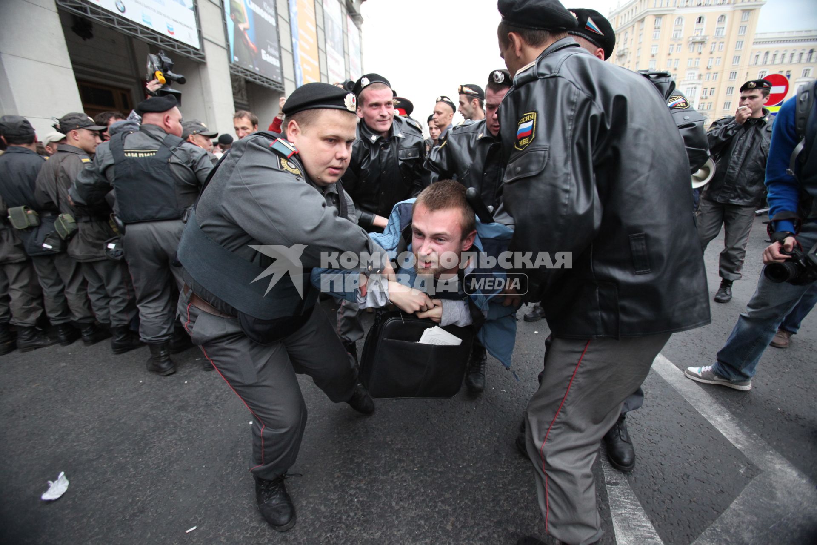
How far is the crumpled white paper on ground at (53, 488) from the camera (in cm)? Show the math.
Endpoints: (40, 499), (67, 479)
Real size ≈ 17.2 cm
Size in the image = √((67 - 40)² + (499 - 479)²) = 34 px
Focal length ≈ 360 px
Distance = focal length × real size / size in the image = 360 × 17.2 / 34 = 182.1 cm
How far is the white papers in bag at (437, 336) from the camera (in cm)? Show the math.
Endpoints: (421, 336), (461, 341)
Real size ≈ 19.2 cm
Size in the image = √((461 - 421)² + (341 - 336)²) = 40 px
Distance = focal length × real size / size in the image = 360 × 19.2 / 40 = 172.8 cm
